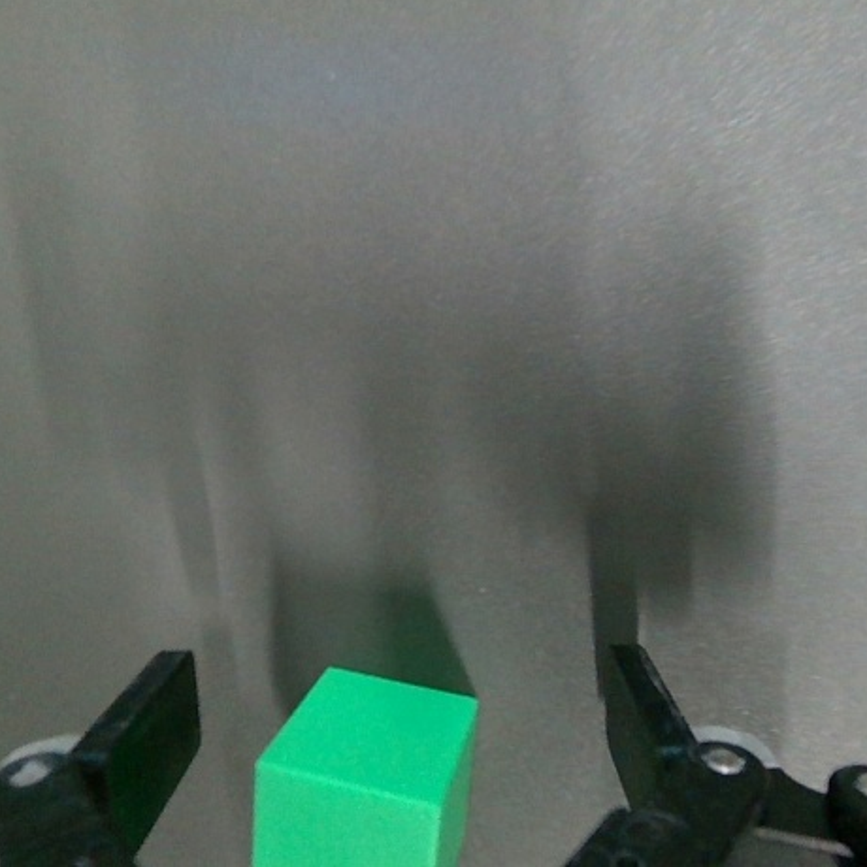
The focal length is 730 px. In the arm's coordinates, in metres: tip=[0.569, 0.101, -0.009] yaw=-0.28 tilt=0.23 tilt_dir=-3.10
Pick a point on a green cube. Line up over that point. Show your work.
Green cube: at (366, 785)
Where the gripper would land: (404, 698)
Error right in the picture ≈ 0.004 m
Error up in the picture ≈ 0.004 m
Picture right, in the arm's axes = (cos(yaw), sin(yaw)) = (cos(-0.28), sin(-0.28)) = (0.961, -0.276)
Picture up, in the arm's axes = (-sin(yaw), cos(yaw)) = (0.276, 0.961)
Move = error right · picture right + error up · picture up = 0.004 · (0.961, -0.276) + 0.004 · (0.276, 0.961) = (0.005, 0.003) m
New position = tip + move = (0.569, 0.101) + (0.005, 0.003) = (0.574, 0.104) m
Length of the move = √(0.005² + 0.003²) = 0.006 m
Already lined up (within 0.02 m)? 0.006 < 0.02, so yes
